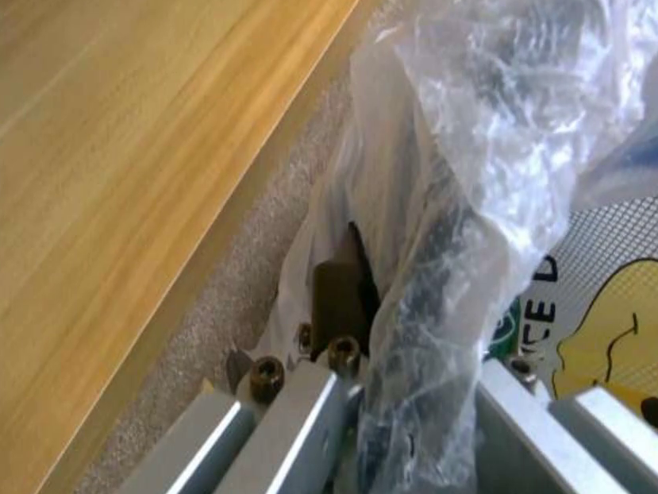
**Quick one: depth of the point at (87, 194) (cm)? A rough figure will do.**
~24 centimetres

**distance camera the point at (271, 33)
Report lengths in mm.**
~307 millimetres

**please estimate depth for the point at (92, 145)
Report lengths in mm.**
~246 millimetres

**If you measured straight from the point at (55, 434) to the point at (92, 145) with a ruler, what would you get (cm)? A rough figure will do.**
~13 centimetres

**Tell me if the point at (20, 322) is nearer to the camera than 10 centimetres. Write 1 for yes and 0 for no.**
0

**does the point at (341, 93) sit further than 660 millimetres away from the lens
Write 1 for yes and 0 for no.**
0

